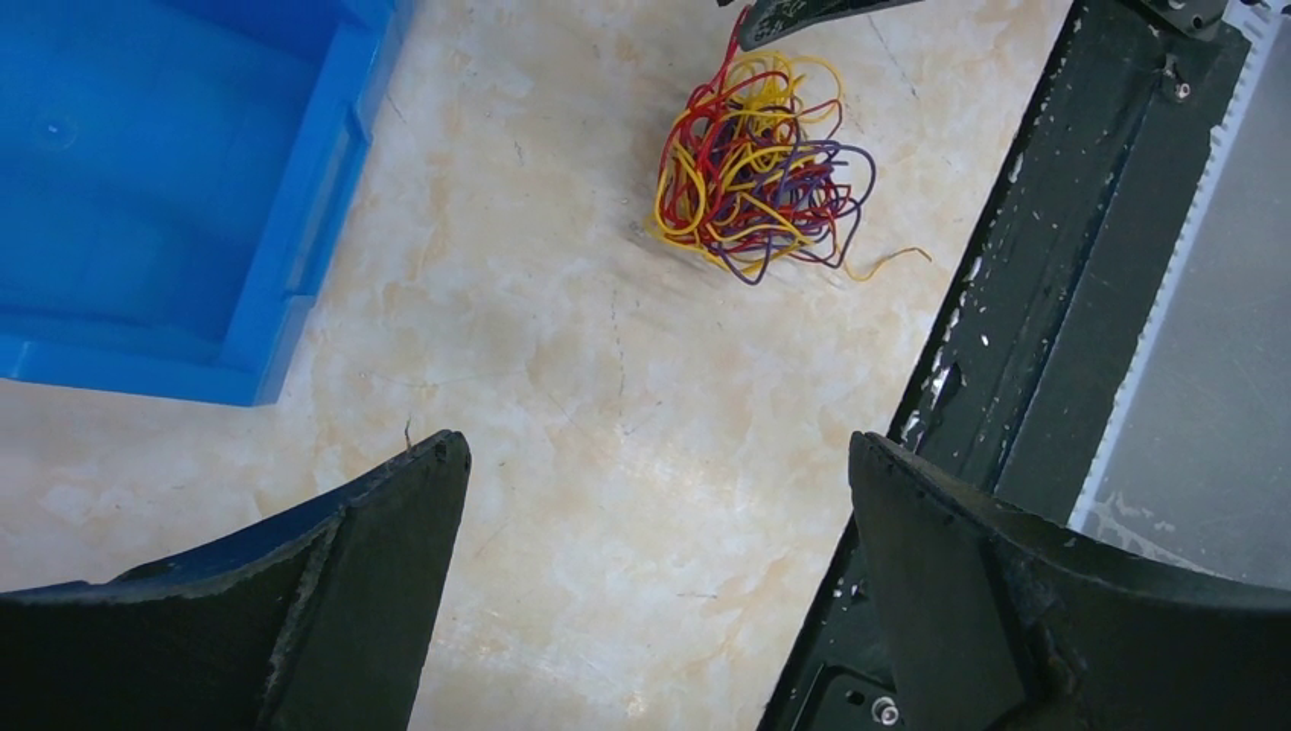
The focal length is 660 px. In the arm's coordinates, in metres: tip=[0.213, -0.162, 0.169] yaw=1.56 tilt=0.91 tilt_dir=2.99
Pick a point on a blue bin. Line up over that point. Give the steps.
Blue bin: pixel (191, 105)
Spot straight below the gripper: (596, 415)
Error right in the image ~ -0.168 m
Error up in the image ~ 0.127 m
Image right, in the arm's axes = (cos(yaw), sin(yaw)) = (cos(1.56), sin(1.56)) = (0.011, 1.000)
Image up, in the arm's axes = (-sin(yaw), cos(yaw)) = (-1.000, 0.011)
Move = error right * image right + error up * image up = -0.168 * (0.011, 1.000) + 0.127 * (-1.000, 0.011) = (-0.129, -0.167) m
Target = tip + move = (0.213, -0.162) + (-0.129, -0.167) = (0.084, -0.329) m
Distance to move = sqrt((-0.129)**2 + (-0.167)**2) = 0.211 m
Lined up before the move (within 0.02 m)? 0.211 >= 0.02, so no
